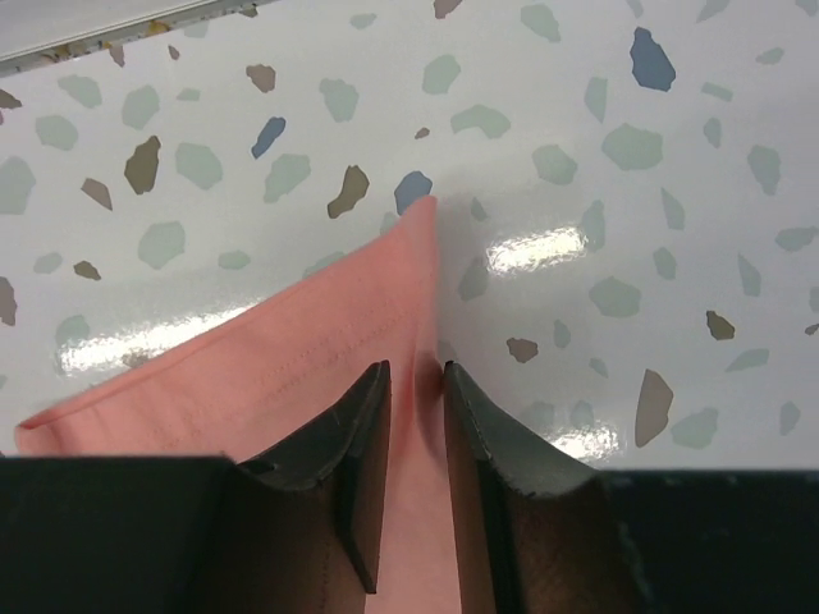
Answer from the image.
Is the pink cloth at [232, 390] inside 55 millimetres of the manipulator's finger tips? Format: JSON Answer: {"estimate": false}
